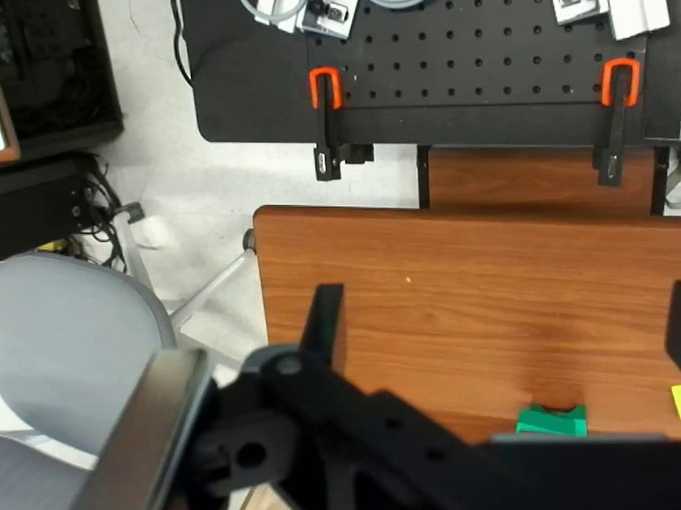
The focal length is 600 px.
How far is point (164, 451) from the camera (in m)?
0.088
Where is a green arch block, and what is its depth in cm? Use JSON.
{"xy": [552, 422], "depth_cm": 64.4}
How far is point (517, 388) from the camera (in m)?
0.692
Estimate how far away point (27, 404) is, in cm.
132.2
